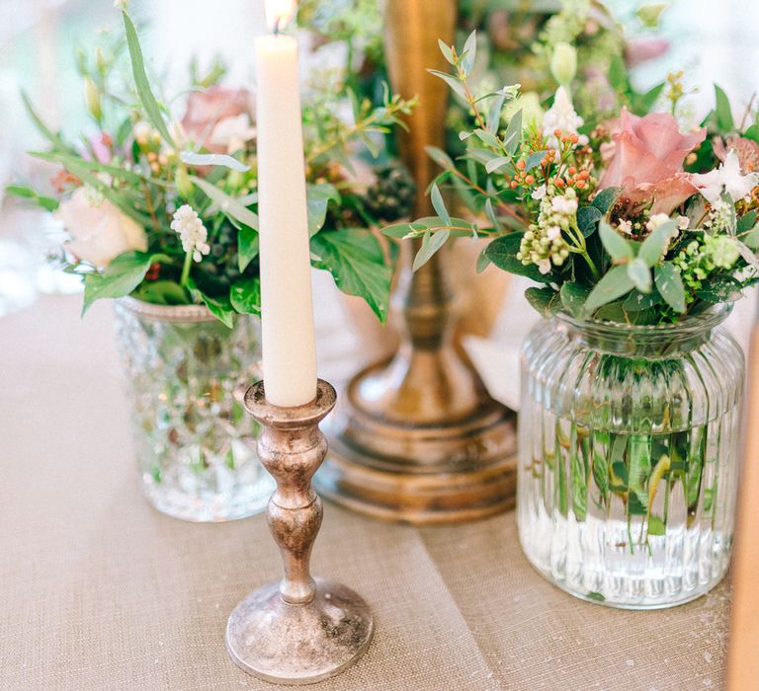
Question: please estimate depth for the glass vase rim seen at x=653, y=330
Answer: 65.1 cm

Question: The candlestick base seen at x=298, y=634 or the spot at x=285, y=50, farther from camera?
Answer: the candlestick base seen at x=298, y=634

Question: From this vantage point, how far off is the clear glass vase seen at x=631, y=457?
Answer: 68.0 cm

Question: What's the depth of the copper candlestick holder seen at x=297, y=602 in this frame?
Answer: 68.1 cm

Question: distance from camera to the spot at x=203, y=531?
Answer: 77.6 cm

